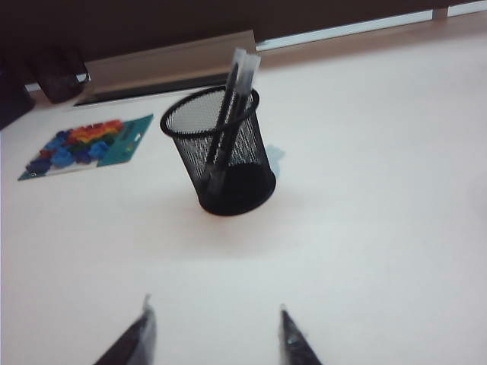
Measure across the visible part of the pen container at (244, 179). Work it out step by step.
True span ~ 12.7 cm
Opposite edges: (199, 91), (257, 206)
Span in pixels = sqrt((257 - 199)**2 + (206 - 91)**2) = 129 px
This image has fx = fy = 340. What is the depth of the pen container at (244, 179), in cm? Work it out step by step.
Depth = focal length * true span / span in pixels = 340 * 12.7 / 129 = 33.5 cm
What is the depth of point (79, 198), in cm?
42.6
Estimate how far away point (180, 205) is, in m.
0.367
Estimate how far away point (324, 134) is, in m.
0.407
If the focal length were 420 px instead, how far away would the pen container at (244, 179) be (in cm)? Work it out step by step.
Depth = focal length * true span / span in pixels = 420 * 12.7 / 129 = 41.3 cm
